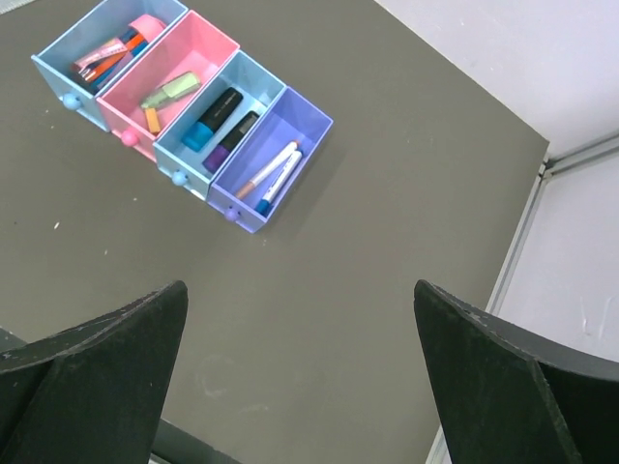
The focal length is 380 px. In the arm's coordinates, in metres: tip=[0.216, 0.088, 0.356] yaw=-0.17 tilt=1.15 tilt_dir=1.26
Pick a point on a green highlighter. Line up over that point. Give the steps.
Green highlighter: at (186, 84)
Going straight down, the gripper lands at: (219, 317)
Offset right in the picture ≈ -0.063 m
Offset up in the picture ≈ 0.299 m
Picture right, in the arm's axes = (cos(yaw), sin(yaw)) = (cos(-0.17), sin(-0.17)) = (0.986, -0.169)
Picture up, in the arm's axes = (-sin(yaw), cos(yaw)) = (0.169, 0.986)
Move = offset right × picture right + offset up × picture up = -0.063 × (0.986, -0.169) + 0.299 × (0.169, 0.986) = (-0.012, 0.305) m
Target = tip + move = (0.216, 0.088) + (-0.012, 0.305) = (0.204, 0.393) m
Length of the move = √((-0.012)² + 0.305²) = 0.305 m
Lined up before the move (within 0.02 m)? 0.305 ≥ 0.02, so no
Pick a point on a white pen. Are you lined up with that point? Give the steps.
White pen: at (293, 145)
Going straight down, the gripper lands at: (219, 317)
Offset right in the picture ≈ 0.085 m
Offset up in the picture ≈ 0.236 m
Picture right, in the arm's axes = (cos(yaw), sin(yaw)) = (cos(-0.17), sin(-0.17)) = (0.986, -0.169)
Picture up, in the arm's axes = (-sin(yaw), cos(yaw)) = (0.169, 0.986)
Move = offset right × picture right + offset up × picture up = 0.085 × (0.986, -0.169) + 0.236 × (0.169, 0.986) = (0.124, 0.218) m
Target = tip + move = (0.216, 0.088) + (0.124, 0.218) = (0.340, 0.306) m
Length of the move = √(0.124² + 0.218²) = 0.251 m
Lined up (within 0.02 m)? 0.251 ≥ 0.02, so no
